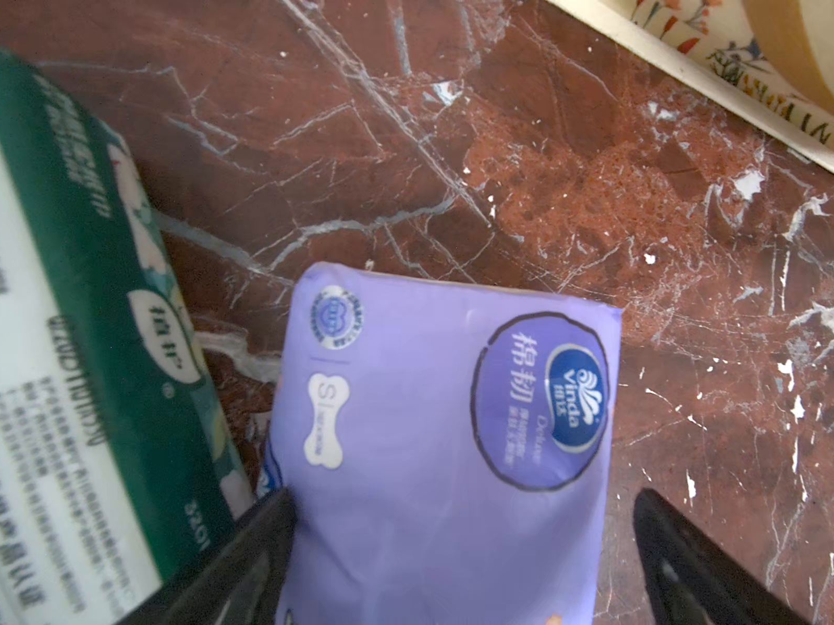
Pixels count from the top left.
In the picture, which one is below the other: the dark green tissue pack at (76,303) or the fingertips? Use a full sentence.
In the picture, the fingertips are below the dark green tissue pack at (76,303).

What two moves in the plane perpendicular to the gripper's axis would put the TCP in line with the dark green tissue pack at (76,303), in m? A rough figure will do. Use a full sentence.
To line the gripper up with the dark green tissue pack at (76,303) in its own frame, it should move 0.09 m left and 0.05 m up.

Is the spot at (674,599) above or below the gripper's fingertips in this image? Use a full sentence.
The spot at (674,599) appears below the gripper's fingertips in the image.

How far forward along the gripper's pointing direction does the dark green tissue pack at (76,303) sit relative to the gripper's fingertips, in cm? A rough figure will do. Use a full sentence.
The dark green tissue pack at (76,303) lies ahead of the gripper tips, along the gripper axis, by 1 cm.

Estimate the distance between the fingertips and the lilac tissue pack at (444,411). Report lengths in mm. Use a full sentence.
The separation between the fingertips and the lilac tissue pack at (444,411) measures 28 mm.

